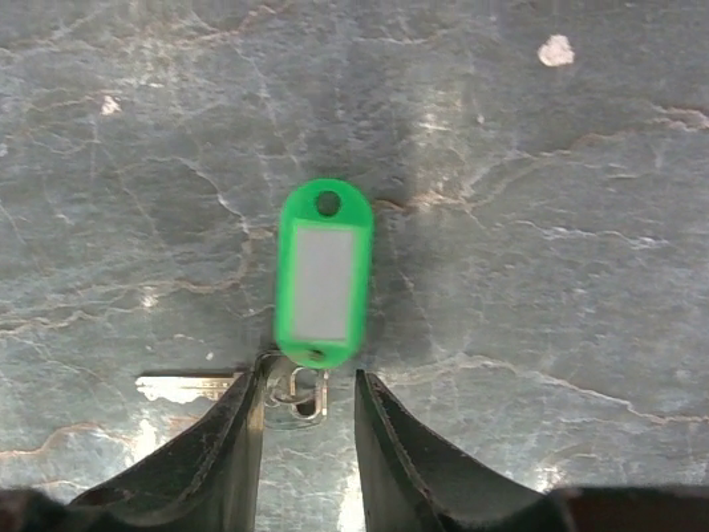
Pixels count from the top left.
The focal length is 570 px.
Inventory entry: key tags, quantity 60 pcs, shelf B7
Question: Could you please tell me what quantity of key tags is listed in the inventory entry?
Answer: The listed quantity is 60 pcs.

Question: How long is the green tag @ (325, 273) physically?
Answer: 4.3 centimetres.

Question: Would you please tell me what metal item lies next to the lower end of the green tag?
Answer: A key with a metal ring

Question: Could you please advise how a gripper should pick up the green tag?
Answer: Gently, by its two long sides

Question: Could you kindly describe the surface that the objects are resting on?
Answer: They are on a grey, marble-like surface with pale veins.

